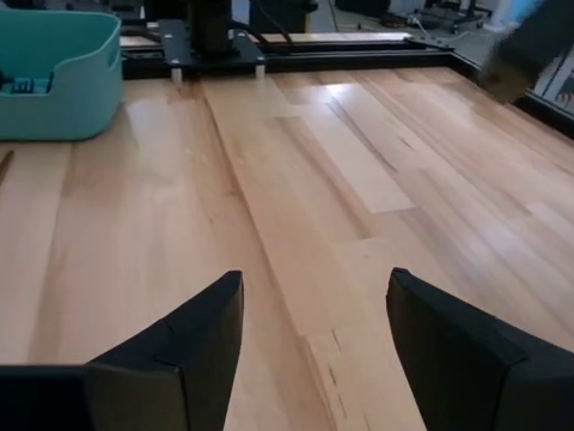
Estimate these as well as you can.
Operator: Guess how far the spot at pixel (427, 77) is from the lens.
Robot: 0.567 m
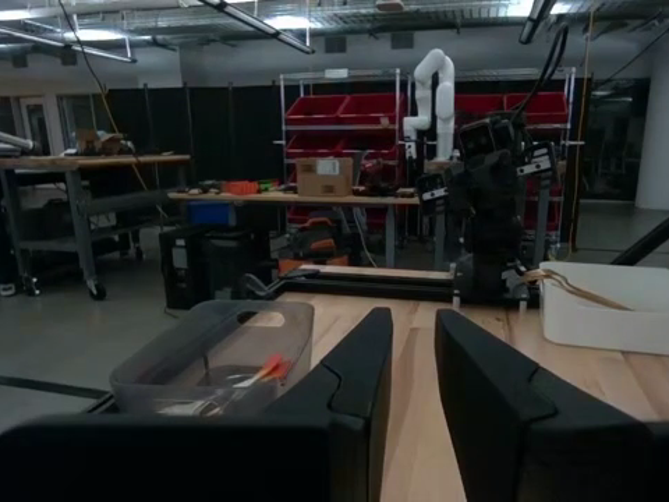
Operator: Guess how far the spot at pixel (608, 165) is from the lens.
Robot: 4.854 m
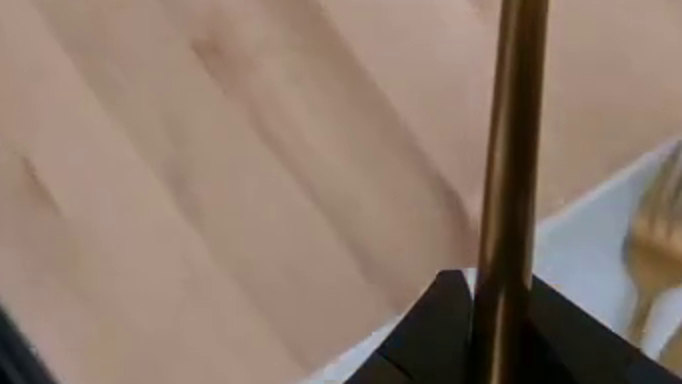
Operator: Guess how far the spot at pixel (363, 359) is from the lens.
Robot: 0.250 m
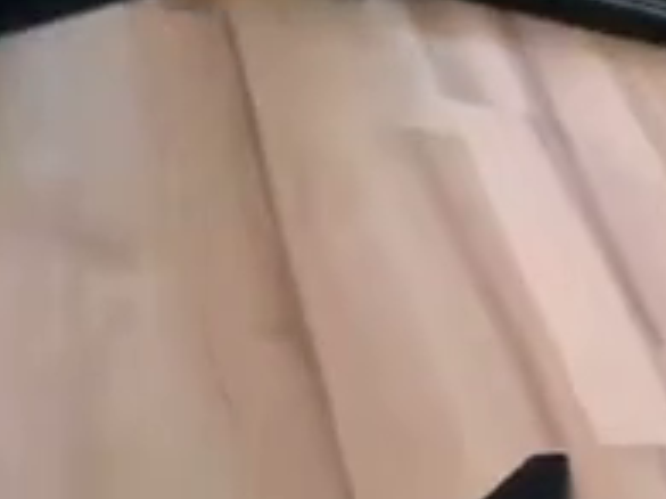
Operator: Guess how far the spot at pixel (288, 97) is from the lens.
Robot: 0.480 m
